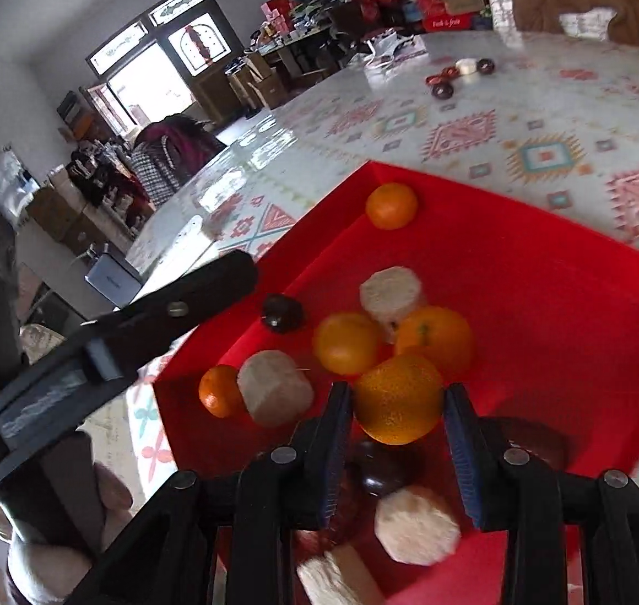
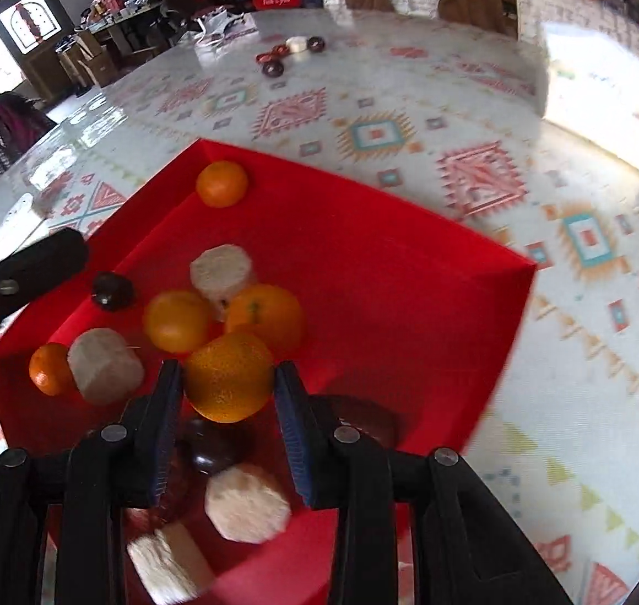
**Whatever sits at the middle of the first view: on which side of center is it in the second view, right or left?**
Left.

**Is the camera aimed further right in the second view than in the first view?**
Yes.

